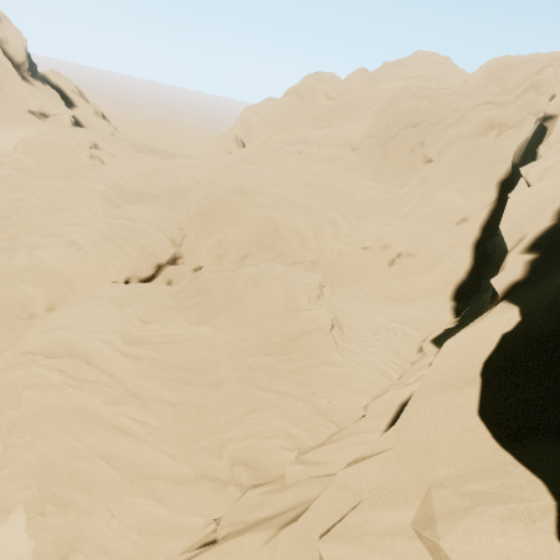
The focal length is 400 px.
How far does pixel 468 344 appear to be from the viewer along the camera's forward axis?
16.5ft

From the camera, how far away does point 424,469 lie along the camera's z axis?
170 inches

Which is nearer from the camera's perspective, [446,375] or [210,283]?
[446,375]

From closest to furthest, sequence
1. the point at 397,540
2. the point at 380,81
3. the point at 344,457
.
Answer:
the point at 397,540, the point at 344,457, the point at 380,81

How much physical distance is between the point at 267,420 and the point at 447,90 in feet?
88.7

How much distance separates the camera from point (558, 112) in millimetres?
15946

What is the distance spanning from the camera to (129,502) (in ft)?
58.0

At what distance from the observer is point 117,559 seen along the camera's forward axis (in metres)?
15.8

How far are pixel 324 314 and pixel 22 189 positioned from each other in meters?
30.2

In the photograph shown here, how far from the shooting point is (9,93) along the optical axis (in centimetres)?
7827

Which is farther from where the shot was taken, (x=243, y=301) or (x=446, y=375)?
(x=243, y=301)

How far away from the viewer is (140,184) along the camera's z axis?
3686 centimetres

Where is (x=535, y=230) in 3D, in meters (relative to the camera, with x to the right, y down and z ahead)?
(4.22, -0.79, 6.57)

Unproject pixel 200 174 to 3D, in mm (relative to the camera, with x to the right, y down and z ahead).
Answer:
(-7460, -9749, 39229)

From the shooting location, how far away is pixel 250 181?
2878 cm

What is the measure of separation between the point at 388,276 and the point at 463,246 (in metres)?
5.13

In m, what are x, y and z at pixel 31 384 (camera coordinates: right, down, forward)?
(-12.41, 5.29, 19.75)

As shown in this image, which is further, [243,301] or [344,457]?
[243,301]

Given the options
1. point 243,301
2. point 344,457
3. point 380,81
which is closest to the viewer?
point 344,457

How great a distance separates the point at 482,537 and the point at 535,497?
1.96 feet

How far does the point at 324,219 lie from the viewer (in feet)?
91.0

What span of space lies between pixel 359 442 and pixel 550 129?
48.0ft

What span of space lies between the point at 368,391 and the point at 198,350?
8929mm
